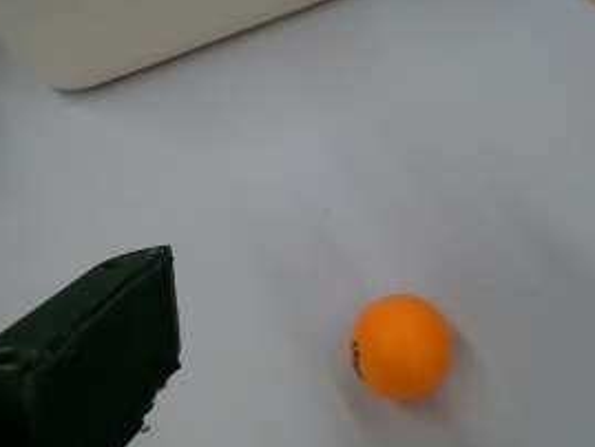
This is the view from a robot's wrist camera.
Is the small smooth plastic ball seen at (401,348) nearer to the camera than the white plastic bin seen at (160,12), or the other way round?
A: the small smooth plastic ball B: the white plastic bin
A
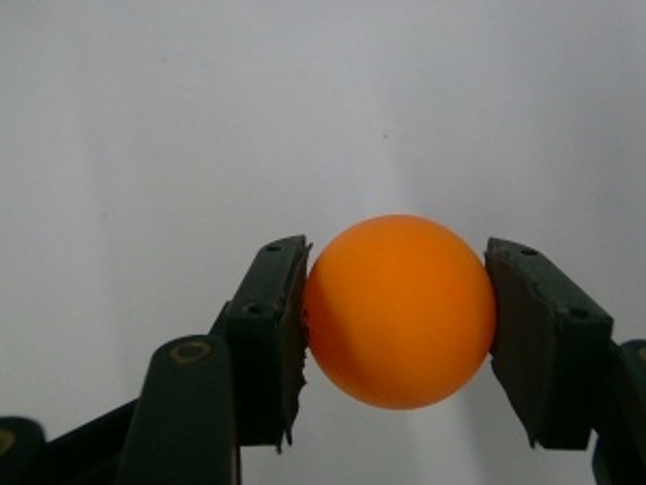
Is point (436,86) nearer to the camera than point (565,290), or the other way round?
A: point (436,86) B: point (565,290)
B
